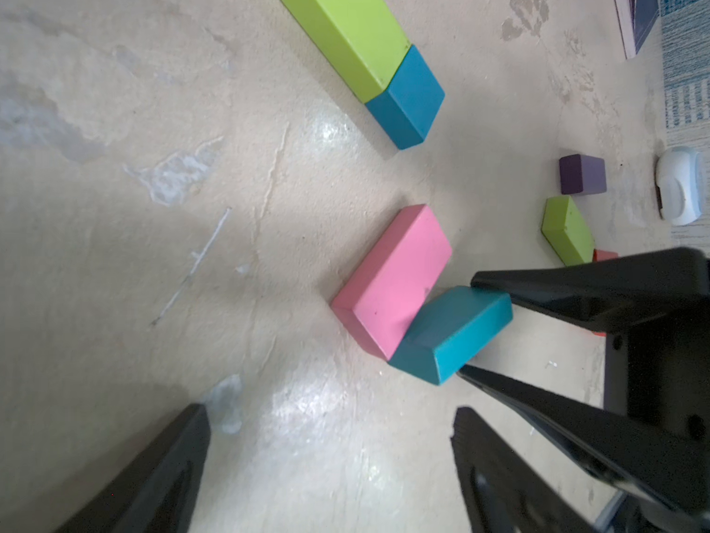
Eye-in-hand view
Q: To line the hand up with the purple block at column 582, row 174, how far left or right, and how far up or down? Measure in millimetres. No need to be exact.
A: right 195mm, up 24mm
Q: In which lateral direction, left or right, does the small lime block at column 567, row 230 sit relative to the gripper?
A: right
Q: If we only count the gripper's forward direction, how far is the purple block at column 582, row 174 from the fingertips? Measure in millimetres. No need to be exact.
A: approximately 181mm
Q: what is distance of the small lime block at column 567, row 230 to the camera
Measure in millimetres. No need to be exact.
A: approximately 225mm
